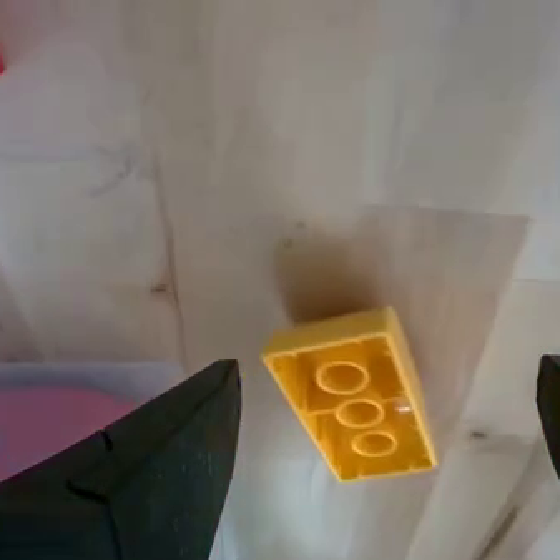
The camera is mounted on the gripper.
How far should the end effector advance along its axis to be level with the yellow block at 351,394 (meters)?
0.031m
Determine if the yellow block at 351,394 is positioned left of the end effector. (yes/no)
yes
